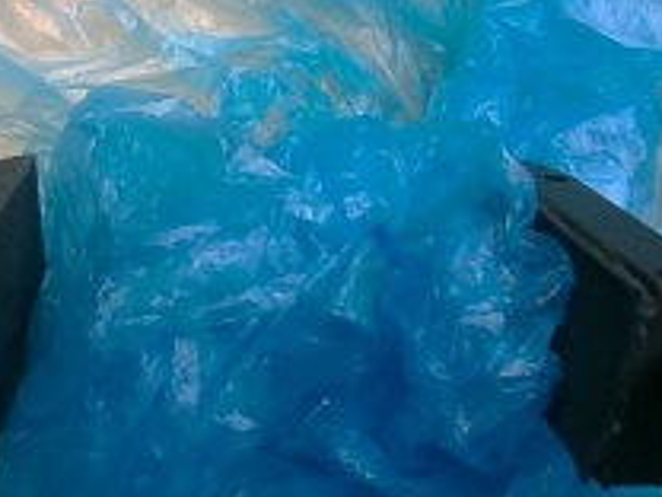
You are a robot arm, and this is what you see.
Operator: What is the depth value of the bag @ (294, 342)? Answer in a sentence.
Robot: The camera is separated from the bag @ (294, 342) by 84 millimetres.
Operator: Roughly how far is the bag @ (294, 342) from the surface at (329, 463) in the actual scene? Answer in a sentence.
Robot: The segment joining the bag @ (294, 342) and the surface at (329, 463) has a length of 14 millimetres.
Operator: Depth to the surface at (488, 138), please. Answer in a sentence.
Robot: By my estimate, the surface at (488, 138) is 100 millimetres from the camera.
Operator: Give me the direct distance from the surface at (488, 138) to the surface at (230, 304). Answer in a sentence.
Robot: The distance from the surface at (488, 138) to the surface at (230, 304) is 43 millimetres.
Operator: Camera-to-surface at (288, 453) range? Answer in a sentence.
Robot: Seen from the camera, the surface at (288, 453) lies at a depth of 83 millimetres.
